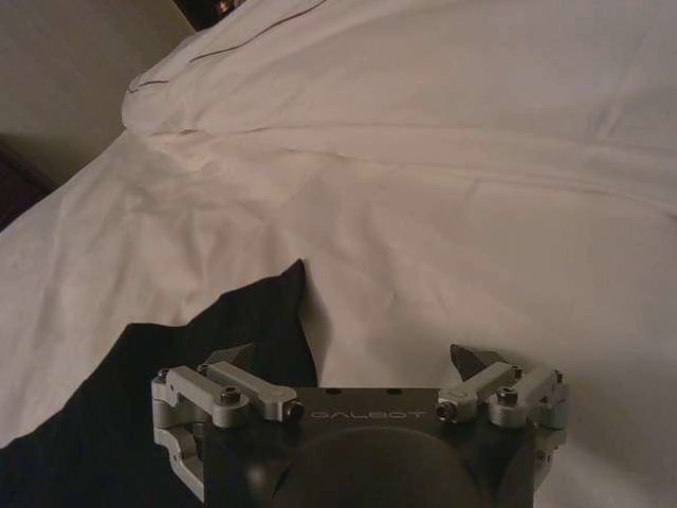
Operator: camera-to-duvet seen at <477, 242> minus camera-to-spot at <494, 379> in millimetres?
Robot: 103
Operator: How far off is the spot at <156, 325> from whoever took this picture in millimetres?
Robot: 342
Operator: In three-dimensional space, how far apart are the spot at <156, 325> and the duvet seen at <477, 242> in millimetres?
Robot: 260
Operator: Where along the depth axis is the spot at <434, 200>, counting from the camera in millimetres?
Robot: 280
Operator: Identify the one closer to the camera: the spot at <151, 326> or the spot at <264, 370>.
Robot: spot at <264, 370>
